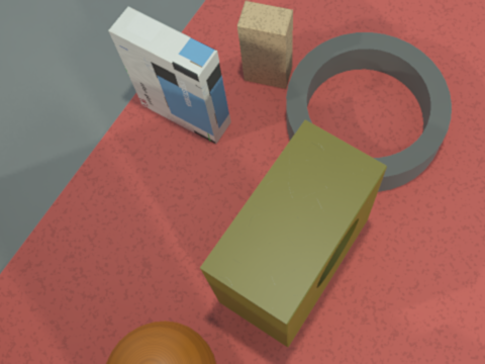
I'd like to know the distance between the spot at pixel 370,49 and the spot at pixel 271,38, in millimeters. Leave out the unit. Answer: 70
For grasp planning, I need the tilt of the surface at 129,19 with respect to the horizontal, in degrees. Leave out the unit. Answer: 0
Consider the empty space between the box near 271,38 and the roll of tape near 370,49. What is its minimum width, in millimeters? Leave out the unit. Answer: 5
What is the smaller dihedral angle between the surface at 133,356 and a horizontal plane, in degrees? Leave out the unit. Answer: 25
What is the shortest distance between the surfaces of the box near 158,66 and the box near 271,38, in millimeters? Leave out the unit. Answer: 31
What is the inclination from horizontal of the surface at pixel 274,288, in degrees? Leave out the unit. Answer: 0
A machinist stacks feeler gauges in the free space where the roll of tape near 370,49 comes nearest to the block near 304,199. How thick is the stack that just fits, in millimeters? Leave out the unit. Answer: 7
